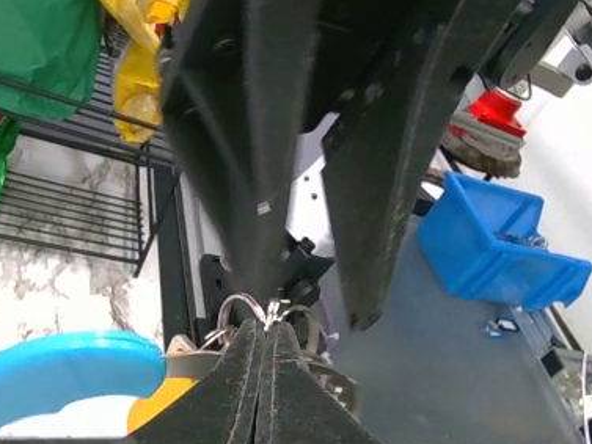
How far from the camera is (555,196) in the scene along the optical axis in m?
2.73

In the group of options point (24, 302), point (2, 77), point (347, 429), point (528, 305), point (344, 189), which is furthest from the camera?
point (528, 305)

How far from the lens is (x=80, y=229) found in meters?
0.63

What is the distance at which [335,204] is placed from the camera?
0.708 feet

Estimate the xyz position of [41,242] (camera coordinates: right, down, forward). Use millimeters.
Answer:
(-245, 20, 590)

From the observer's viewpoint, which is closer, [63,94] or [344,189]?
[344,189]

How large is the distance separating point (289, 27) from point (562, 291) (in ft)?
2.89

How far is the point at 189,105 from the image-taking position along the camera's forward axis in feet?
0.66

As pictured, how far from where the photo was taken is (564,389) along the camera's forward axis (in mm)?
814

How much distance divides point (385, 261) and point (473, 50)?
0.07 meters

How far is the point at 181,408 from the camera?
8.9 cm

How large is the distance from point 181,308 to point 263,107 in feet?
1.58

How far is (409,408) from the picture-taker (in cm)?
65.5

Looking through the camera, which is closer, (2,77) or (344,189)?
(344,189)

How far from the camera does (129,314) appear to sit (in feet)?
1.90

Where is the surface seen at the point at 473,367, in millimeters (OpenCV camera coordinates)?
(224, 184, 765)

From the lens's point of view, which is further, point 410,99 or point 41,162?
point 41,162

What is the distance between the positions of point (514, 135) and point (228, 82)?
5.120 ft

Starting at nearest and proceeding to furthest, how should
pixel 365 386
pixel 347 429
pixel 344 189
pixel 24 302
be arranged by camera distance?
pixel 347 429 → pixel 344 189 → pixel 24 302 → pixel 365 386

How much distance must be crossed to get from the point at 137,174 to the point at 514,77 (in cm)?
47.1

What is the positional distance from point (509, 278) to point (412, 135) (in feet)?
2.41

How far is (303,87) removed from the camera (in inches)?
6.46

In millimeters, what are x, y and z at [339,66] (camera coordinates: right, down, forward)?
(14, -51, 206)
